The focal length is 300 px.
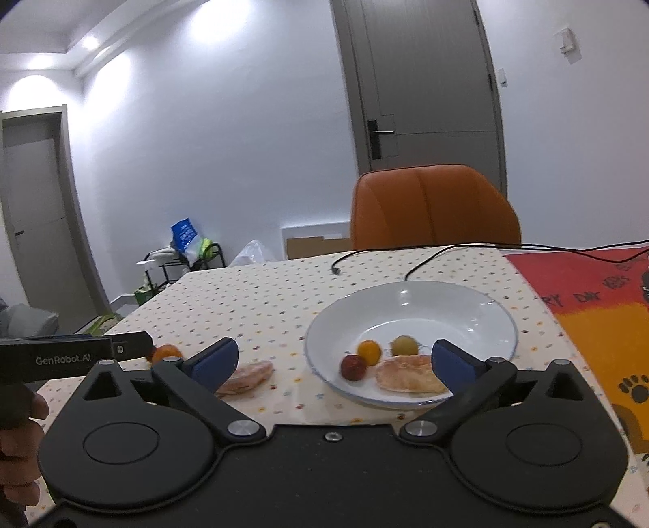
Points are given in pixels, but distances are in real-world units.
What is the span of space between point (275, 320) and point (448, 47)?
5.822 feet

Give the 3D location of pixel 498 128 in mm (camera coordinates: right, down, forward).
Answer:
(948, -805, 1430)

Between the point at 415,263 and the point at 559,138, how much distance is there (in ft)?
3.140

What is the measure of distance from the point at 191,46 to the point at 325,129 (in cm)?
120.1

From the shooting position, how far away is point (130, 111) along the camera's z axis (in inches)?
68.71

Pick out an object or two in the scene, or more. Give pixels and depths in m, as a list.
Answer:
- plate (454,301): 0.332 m

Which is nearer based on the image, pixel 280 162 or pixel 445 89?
pixel 445 89

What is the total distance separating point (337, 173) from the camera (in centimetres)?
170.7

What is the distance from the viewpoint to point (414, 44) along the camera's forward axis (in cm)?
134.1

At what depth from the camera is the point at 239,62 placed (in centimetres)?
153.1

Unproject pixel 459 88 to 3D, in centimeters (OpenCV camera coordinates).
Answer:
(71.4, -102.0, 139.2)

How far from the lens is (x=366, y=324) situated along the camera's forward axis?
34.5cm

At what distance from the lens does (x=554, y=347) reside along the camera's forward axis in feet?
0.811

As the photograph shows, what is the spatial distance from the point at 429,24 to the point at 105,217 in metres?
2.889

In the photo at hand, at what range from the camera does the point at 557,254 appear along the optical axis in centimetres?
46.0

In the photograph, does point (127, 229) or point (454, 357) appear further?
point (127, 229)

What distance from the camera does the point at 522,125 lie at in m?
1.173

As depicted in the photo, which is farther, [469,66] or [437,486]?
[469,66]
